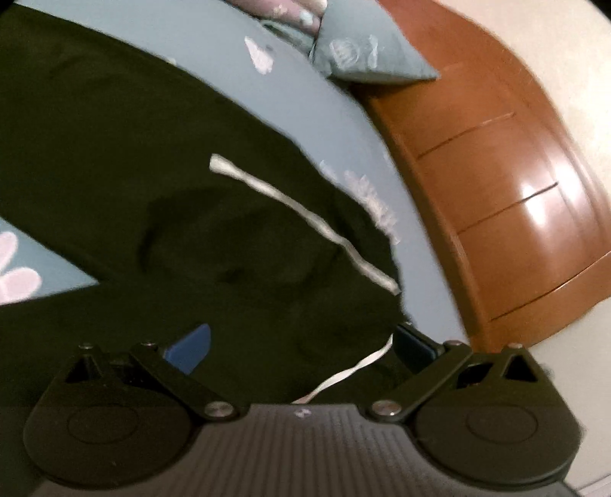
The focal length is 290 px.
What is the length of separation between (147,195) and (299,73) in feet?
1.835

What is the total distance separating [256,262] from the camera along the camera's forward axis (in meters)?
0.223

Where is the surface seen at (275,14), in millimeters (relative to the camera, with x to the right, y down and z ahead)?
(-78, -695, 591)

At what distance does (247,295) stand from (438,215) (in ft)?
2.252

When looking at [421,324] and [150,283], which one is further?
[421,324]

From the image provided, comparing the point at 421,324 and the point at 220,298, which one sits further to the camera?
the point at 421,324

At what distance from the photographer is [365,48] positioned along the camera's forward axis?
67.0 cm

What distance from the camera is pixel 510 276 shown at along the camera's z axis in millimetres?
610

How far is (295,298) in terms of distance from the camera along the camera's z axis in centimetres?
23.0

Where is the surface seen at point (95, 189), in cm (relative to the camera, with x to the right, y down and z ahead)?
(-13.6, -4.5, 14.7)

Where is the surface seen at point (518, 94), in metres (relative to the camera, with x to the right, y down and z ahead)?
(0.707, -0.532, 0.611)

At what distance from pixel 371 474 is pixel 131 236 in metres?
0.176

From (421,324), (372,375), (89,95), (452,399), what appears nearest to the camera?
(452,399)

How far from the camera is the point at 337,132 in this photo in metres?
0.554

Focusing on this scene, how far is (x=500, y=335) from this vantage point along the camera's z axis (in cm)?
60.8

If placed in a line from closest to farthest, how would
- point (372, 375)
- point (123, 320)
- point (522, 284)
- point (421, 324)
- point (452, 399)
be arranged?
point (452, 399) → point (123, 320) → point (372, 375) → point (421, 324) → point (522, 284)

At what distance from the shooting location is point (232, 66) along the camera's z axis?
352 millimetres

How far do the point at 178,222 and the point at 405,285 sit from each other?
39.5cm

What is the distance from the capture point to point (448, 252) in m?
0.700

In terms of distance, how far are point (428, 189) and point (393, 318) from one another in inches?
21.91

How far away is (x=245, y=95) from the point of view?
0.344 m

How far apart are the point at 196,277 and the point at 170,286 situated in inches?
0.85

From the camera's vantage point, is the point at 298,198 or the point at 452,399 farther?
the point at 298,198
